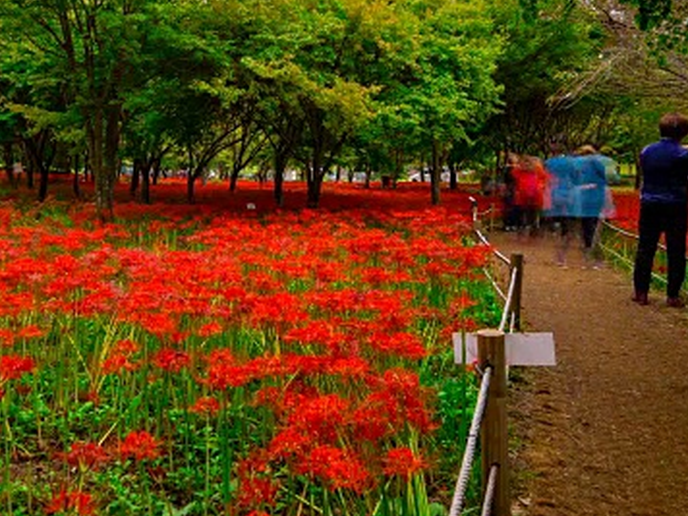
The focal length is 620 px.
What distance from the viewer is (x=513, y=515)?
3.42 meters

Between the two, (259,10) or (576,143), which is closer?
(259,10)

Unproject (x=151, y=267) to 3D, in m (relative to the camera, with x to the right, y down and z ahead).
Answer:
(-1.61, 0.08, 4.98)

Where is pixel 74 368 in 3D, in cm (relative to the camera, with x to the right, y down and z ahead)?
(-186, 77, 408)

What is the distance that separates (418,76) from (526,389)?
11.8m

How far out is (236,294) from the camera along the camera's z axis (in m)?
3.92

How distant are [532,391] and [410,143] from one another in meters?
13.2

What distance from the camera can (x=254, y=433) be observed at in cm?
375

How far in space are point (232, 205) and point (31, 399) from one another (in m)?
14.0

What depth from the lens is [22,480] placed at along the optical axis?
315 cm

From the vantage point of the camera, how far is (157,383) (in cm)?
399

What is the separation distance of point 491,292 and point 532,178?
674 cm

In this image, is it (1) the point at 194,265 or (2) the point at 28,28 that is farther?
(2) the point at 28,28

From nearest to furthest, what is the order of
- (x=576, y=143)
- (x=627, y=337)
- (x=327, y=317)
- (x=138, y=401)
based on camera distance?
(x=138, y=401)
(x=327, y=317)
(x=627, y=337)
(x=576, y=143)

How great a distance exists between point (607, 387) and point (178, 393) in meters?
3.45

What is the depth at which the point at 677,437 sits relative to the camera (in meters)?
4.51

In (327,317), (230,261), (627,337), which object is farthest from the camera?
(627,337)

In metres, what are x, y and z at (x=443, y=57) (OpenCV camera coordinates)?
(2.47, -5.16, 16.23)

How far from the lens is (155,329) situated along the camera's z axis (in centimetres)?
319

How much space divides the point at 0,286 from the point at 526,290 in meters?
7.17

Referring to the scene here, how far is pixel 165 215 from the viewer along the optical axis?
13.0m

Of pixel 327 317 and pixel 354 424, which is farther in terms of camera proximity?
pixel 327 317

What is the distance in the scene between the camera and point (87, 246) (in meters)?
8.62
